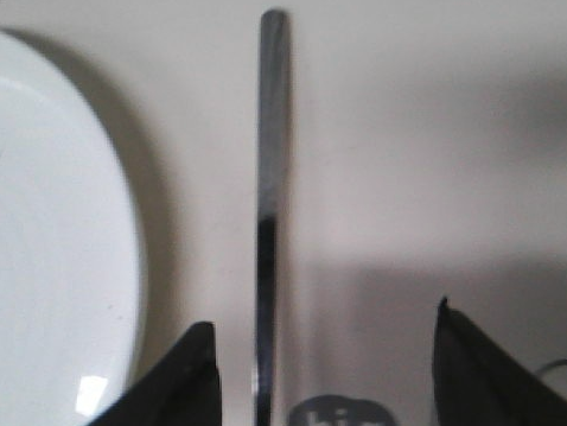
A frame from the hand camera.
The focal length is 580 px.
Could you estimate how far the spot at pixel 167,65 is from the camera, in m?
Approximately 0.197 meters
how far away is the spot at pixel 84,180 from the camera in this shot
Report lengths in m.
Approximately 0.192 meters
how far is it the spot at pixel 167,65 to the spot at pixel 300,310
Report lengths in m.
Approximately 0.092 meters
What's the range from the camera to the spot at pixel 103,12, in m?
Approximately 0.205 meters
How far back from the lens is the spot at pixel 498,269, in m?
Approximately 0.161 meters
